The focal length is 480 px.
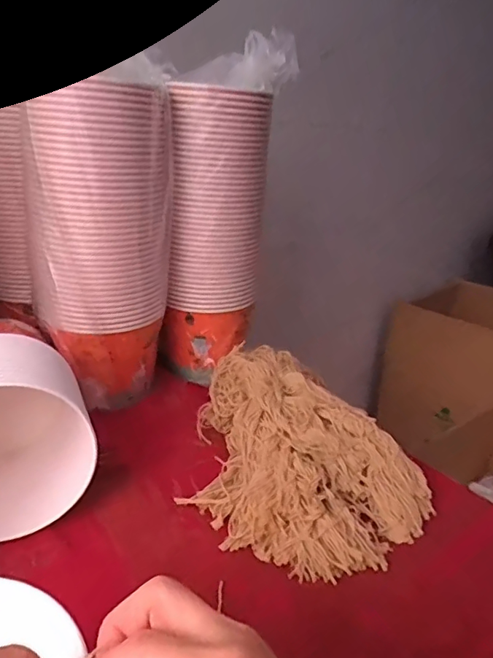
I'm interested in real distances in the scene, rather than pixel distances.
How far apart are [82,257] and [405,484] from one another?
1.521 ft

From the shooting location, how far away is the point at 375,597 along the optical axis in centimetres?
43.8

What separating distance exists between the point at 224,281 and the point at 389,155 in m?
0.99

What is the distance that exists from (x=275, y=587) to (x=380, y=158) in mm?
1352

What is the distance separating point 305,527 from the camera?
18.99 inches

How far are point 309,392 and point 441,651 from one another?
293mm

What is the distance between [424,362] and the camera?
5.245 feet

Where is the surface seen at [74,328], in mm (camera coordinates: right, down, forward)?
(-220, 0, 612)

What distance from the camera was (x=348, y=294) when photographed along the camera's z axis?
184.7 cm

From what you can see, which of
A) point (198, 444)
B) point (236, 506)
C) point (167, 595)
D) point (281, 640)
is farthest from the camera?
point (198, 444)

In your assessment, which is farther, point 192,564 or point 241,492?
point 241,492

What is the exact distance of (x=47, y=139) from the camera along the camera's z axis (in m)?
0.54

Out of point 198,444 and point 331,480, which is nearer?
point 331,480

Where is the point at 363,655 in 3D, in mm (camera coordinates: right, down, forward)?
(97, 270, 396)

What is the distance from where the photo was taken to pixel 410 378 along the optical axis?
5.464 feet

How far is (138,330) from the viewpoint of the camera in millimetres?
652

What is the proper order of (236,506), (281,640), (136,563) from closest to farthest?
(281,640) → (136,563) → (236,506)

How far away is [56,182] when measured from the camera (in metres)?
0.56

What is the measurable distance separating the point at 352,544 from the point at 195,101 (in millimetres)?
544

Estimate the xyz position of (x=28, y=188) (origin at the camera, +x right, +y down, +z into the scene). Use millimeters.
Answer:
(-262, -169, 576)

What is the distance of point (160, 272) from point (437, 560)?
18.74 inches

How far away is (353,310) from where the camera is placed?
5.943ft

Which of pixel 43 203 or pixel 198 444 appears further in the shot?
pixel 198 444
